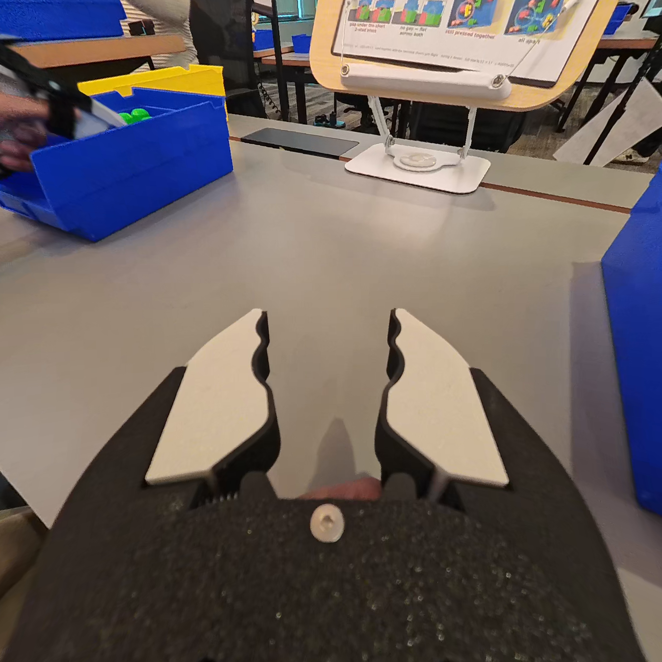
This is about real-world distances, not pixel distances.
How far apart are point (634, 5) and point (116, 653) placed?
11.811 feet

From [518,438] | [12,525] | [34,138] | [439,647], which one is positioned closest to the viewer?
[439,647]

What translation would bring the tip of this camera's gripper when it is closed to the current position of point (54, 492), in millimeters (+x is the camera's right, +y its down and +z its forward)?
(-165, 106, 23)

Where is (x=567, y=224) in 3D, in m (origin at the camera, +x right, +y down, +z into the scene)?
(0.306, -0.138, 0.360)

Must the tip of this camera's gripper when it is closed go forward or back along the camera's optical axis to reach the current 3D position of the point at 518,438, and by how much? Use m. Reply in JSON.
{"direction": "back", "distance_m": 0.075}

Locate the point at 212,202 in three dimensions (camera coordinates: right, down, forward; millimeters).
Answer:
(-178, -194, 418)

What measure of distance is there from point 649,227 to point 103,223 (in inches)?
21.99

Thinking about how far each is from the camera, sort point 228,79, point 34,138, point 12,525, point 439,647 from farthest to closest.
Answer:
1. point 228,79
2. point 34,138
3. point 12,525
4. point 439,647

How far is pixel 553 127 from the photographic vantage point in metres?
3.055

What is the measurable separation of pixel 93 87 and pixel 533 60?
744 millimetres

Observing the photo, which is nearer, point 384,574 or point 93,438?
point 384,574

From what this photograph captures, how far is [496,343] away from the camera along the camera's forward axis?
0.770 ft

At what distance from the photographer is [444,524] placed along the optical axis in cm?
4.9

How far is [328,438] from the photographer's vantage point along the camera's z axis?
0.605ft

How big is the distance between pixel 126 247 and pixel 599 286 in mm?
529

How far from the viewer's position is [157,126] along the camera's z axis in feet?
1.161

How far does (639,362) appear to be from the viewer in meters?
0.189

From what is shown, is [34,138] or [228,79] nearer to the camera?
[34,138]

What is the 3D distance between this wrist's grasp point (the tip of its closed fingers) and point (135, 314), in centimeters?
22.2

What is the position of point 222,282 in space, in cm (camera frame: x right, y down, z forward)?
(-11.4, -5.1, 29.3)

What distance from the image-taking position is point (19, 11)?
55.1 centimetres

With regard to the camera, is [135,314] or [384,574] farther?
[135,314]

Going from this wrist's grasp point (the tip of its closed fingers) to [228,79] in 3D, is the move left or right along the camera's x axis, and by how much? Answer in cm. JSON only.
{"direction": "left", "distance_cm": 48.4}

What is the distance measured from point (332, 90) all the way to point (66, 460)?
516 mm

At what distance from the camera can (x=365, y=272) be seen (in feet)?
0.989

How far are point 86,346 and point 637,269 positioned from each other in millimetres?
467

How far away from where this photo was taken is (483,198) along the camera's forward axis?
0.413m
